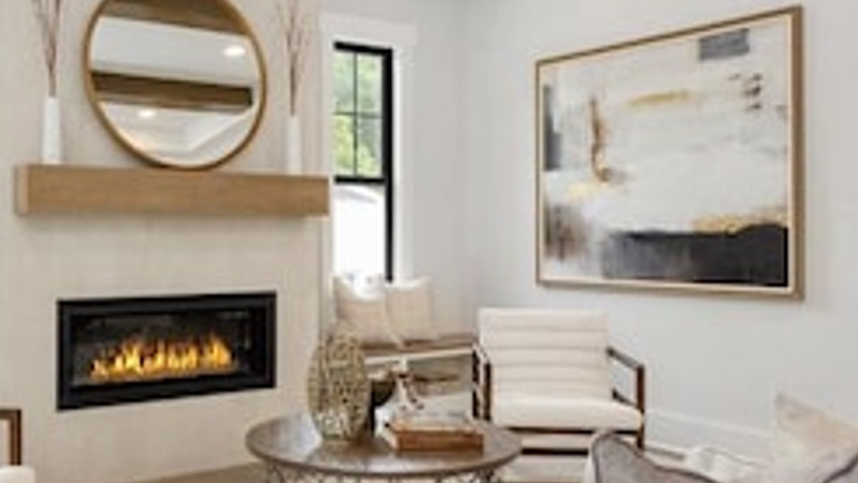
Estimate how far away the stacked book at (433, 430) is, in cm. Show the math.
Edge pixels: (386, 432), (483, 433)
True size ~ 29.3 cm
Size in the image = sqrt((483 - 386)**2 + (433 - 432)**2) = 97 px
Focal length ~ 980 px
Distance from the camera = focal length * true size / size in the image = 980 * 29.3 / 97 = 296.0 cm
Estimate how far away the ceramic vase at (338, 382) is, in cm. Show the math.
Edge pixels: (342, 331), (342, 444)
True size ~ 35.8 cm
Size in the image = 444 - 331 = 113 px
Distance from the camera = focal length * true size / size in the image = 980 * 35.8 / 113 = 310.5 cm
